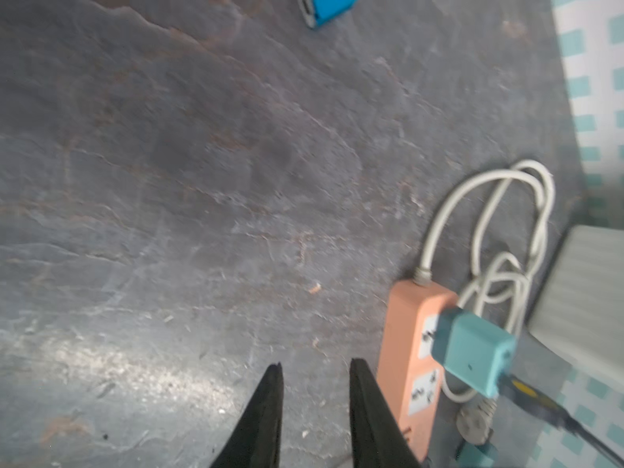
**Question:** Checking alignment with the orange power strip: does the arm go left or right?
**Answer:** right

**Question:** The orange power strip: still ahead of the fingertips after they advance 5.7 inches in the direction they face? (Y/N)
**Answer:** N

